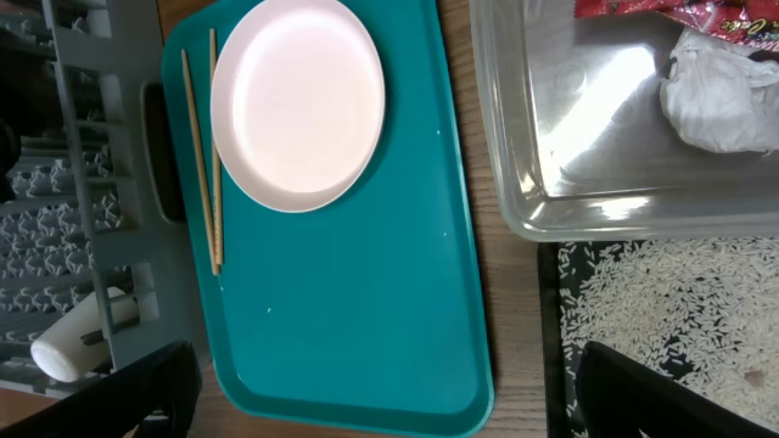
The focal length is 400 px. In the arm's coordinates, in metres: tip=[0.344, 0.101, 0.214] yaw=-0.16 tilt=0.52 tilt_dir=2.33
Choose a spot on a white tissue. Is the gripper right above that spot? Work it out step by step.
White tissue: at (721, 86)
Spot straight below the gripper: (508, 232)
Offset right in the picture ≈ 0.109 m
Offset up in the picture ≈ 0.090 m
Picture right, in the arm's axes = (cos(yaw), sin(yaw)) = (cos(-0.16), sin(-0.16)) = (0.987, -0.159)
Picture up, in the arm's axes = (-sin(yaw), cos(yaw)) = (0.159, 0.987)
Move = offset right × picture right + offset up × picture up = 0.109 × (0.987, -0.159) + 0.090 × (0.159, 0.987) = (0.122, 0.071) m
New position = tip + move = (0.344, 0.101) + (0.122, 0.071) = (0.466, 0.172) m
Length of the move = √(0.122² + 0.071²) = 0.141 m
Lined up (within 0.02 m)? 0.141 ≥ 0.02, so no
